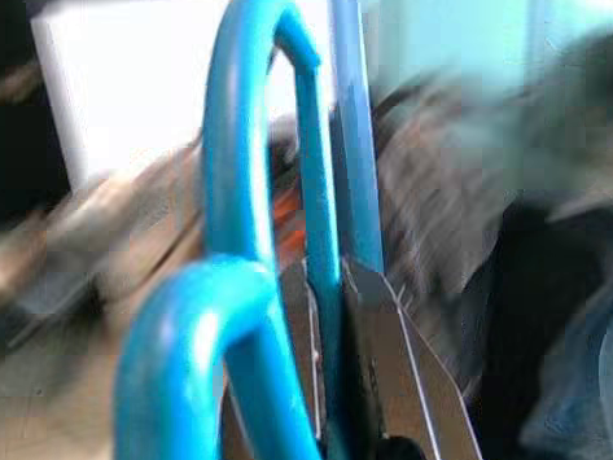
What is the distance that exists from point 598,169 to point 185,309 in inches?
40.36

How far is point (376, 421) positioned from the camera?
68 millimetres

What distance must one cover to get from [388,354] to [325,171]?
35 mm

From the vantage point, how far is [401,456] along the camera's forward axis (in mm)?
66

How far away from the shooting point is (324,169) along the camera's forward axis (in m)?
0.09

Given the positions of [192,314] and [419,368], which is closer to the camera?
[192,314]

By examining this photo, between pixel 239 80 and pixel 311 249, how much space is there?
3.9cm

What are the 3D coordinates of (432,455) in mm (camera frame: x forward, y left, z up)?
(63, -15, -27)

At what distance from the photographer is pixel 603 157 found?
910mm

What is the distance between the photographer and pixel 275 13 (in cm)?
7.0

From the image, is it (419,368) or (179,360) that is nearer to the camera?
(179,360)

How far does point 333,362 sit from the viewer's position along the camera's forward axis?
85mm

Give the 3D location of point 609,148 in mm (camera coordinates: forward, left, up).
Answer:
(904, -526, 142)

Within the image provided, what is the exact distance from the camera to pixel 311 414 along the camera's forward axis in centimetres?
6.8

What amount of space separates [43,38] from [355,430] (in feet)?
3.01

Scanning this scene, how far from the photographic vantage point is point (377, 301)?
0.269 ft

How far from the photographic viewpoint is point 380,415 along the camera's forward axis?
0.07 meters

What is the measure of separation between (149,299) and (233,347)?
0.01 m

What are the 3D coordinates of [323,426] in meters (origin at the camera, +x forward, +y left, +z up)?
(0.070, -0.002, -0.026)

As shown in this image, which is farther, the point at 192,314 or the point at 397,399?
the point at 397,399
